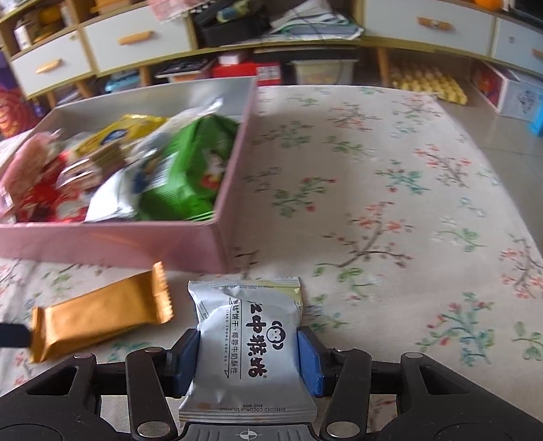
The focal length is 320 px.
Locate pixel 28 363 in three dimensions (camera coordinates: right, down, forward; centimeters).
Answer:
(-16.1, 9.1, 15.3)

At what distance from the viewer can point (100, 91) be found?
110.2 centimetres

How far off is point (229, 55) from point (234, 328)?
1.059m

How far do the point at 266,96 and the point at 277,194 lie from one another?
0.168 metres

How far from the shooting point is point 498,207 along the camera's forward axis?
0.213 metres

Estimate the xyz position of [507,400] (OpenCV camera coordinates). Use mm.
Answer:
(133, 92, 120)

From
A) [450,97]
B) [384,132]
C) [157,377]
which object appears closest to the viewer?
[157,377]

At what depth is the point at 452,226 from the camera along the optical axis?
0.205m

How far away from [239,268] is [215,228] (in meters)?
0.041

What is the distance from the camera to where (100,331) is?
0.524ft

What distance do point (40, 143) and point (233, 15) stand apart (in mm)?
828

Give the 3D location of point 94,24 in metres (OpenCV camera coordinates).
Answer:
(-0.577, -0.695, 0.830)

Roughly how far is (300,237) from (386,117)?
18.7cm

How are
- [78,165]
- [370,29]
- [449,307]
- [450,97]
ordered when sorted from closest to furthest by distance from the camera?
[449,307]
[78,165]
[370,29]
[450,97]

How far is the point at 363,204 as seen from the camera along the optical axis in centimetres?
22.6

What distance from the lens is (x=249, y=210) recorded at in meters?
0.230

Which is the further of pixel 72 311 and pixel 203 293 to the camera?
pixel 72 311

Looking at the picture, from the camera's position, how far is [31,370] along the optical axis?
0.490ft

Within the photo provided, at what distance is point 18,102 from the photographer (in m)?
1.081

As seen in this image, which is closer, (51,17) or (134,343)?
(134,343)

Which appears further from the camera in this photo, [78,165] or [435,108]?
[435,108]

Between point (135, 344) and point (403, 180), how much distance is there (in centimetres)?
22.5

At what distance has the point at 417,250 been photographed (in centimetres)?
19.4
